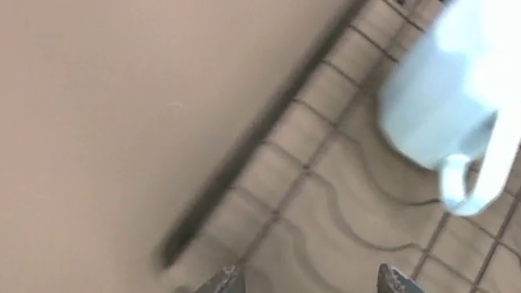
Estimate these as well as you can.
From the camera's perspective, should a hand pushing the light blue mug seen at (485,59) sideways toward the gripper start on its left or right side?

right

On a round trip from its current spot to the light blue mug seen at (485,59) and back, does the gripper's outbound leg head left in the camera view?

no

